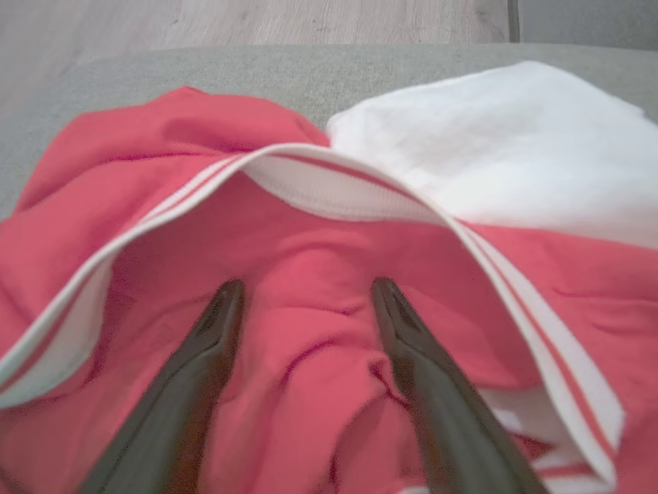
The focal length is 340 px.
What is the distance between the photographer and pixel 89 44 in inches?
28.88

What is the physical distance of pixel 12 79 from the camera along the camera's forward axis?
2.325 feet

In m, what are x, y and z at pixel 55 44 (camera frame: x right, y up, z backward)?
(-0.646, 0.482, -0.743)

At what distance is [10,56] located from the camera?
738 mm

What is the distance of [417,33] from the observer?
0.68 meters

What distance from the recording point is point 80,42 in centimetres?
73.8

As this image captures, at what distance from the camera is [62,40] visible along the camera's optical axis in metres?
0.75

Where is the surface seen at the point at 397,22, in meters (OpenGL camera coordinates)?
(0.139, 0.460, -0.706)

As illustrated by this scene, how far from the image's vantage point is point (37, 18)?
785mm

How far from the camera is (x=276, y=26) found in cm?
71.6

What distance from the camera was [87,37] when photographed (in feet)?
2.44

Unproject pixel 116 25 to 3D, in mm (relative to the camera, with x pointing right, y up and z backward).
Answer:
(-494, 518, -752)
